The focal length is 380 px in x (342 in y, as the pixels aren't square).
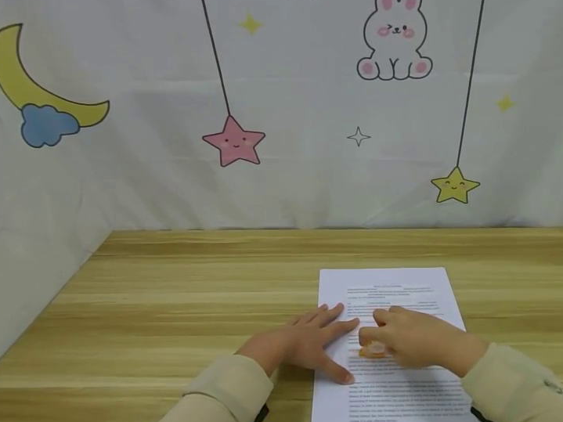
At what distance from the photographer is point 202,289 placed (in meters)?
0.664

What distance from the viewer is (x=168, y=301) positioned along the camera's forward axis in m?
0.650

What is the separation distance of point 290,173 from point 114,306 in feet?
1.226

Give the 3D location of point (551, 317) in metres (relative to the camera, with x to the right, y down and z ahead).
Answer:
(0.394, 0.175, 0.506)

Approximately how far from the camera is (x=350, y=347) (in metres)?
0.522

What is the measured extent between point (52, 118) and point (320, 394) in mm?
632

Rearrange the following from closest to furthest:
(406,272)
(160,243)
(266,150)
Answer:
(406,272)
(266,150)
(160,243)

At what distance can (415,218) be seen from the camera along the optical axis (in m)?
0.742

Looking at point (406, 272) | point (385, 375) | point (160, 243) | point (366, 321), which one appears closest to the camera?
point (385, 375)

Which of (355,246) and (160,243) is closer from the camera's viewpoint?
(355,246)

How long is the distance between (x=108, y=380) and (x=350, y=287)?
36.2cm

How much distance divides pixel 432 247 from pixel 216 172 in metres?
0.427

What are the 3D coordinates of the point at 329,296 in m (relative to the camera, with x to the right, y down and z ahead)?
(0.077, 0.153, 0.611)

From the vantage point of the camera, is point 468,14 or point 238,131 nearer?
point 468,14

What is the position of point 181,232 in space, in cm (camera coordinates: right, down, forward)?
(-19.5, 4.7, 81.2)

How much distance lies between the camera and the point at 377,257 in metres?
0.670

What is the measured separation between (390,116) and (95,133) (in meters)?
0.502

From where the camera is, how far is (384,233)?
0.734 metres

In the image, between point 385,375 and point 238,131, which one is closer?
point 385,375

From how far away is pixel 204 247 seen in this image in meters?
0.759

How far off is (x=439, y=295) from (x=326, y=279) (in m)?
0.188

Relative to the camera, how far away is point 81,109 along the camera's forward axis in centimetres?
69.3

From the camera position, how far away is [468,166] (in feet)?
2.149
